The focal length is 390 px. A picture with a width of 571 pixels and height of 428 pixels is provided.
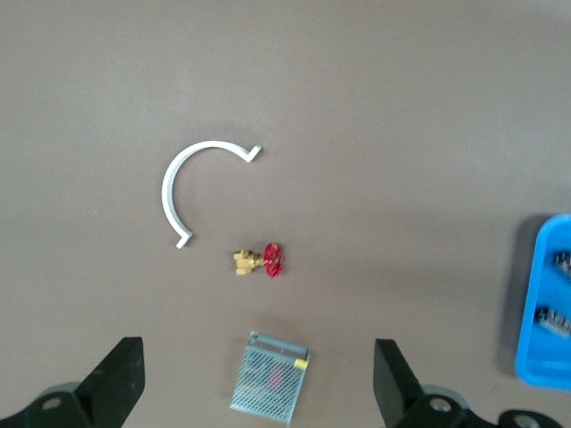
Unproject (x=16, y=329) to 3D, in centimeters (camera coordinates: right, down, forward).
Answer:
(-46.4, 20.0, 66.5)

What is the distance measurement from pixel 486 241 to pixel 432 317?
0.146 metres

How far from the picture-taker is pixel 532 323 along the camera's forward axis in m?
0.607

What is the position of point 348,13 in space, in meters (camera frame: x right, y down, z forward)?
(0.093, -0.295, 0.570)

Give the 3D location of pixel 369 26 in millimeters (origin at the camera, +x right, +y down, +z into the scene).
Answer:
(123, -276, 571)

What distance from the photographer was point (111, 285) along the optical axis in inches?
25.41

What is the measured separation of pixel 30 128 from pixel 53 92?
71mm

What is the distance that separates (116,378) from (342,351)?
556mm

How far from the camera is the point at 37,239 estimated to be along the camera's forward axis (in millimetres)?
643

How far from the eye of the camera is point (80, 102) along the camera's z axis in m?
0.610

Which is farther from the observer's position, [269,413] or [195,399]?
[195,399]

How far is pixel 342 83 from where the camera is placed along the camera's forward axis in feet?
1.912

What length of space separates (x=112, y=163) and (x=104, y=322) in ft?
0.880

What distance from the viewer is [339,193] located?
60.3 centimetres

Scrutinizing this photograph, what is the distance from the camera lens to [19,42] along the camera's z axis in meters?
0.605

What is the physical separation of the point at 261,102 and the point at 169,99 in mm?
143

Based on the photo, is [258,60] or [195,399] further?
[195,399]

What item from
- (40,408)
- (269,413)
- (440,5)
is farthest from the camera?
(269,413)

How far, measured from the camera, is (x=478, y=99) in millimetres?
574

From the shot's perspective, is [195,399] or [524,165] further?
[195,399]

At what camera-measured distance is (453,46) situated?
1.861 ft

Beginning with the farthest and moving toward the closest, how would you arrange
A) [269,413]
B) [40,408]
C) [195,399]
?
[195,399] → [269,413] → [40,408]

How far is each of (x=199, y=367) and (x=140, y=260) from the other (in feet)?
0.672
